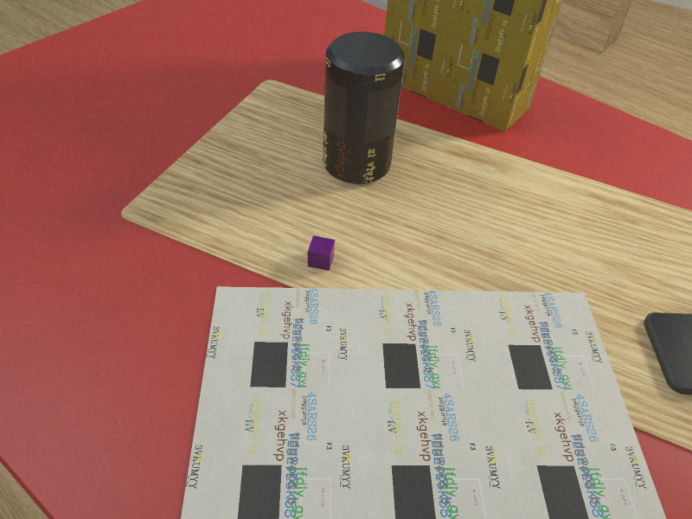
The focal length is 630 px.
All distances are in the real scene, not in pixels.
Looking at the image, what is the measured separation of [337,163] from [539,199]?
192 mm

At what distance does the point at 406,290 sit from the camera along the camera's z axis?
1.649 feet

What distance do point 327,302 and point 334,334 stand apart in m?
0.031

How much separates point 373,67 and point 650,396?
0.323 m

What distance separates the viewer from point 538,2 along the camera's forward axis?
0.559m

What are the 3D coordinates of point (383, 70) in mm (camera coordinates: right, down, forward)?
(30, -152, 502)

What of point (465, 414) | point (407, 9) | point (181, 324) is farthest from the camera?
point (407, 9)

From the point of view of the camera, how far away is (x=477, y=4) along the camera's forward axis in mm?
595

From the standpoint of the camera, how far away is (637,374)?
0.459m

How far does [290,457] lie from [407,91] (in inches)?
17.74

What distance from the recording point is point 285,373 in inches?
17.49

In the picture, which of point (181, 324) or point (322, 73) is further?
point (322, 73)

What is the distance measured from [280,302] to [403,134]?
0.828 feet

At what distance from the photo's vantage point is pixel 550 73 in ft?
6.784

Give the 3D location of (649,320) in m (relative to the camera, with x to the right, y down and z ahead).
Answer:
(0.235, 0.047, 0.484)

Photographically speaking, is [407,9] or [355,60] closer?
[355,60]

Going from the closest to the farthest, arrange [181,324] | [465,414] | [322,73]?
[465,414] < [181,324] < [322,73]

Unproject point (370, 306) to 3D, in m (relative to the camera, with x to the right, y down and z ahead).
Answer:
(0.019, 0.037, 0.489)

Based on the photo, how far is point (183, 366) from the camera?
446 mm

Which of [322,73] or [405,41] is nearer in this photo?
[405,41]

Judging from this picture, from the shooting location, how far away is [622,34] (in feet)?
7.497

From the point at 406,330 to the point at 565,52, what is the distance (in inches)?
78.63

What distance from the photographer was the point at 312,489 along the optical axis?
0.388m
